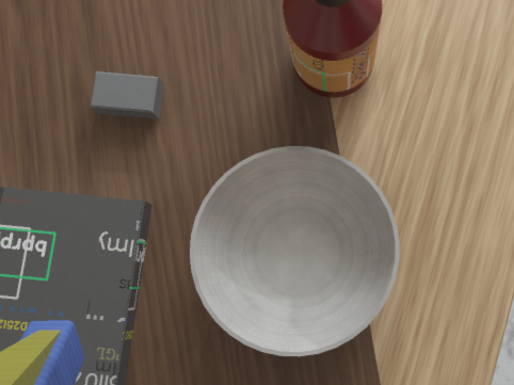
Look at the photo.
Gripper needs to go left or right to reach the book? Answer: left
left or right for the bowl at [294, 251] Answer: left
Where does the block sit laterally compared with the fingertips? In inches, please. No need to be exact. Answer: left by 6 inches
